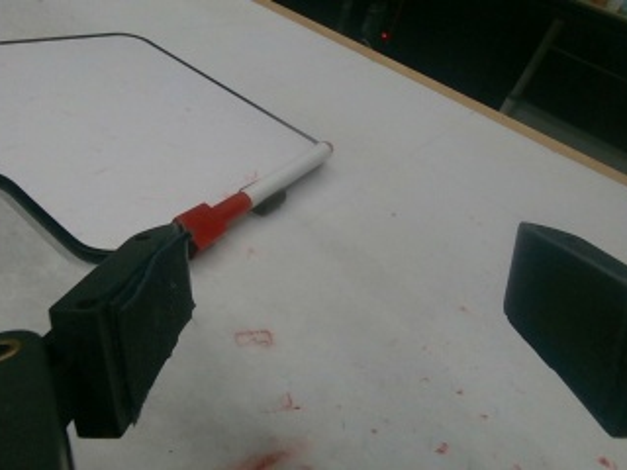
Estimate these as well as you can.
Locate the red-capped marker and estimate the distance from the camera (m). (251, 200), 0.200 m
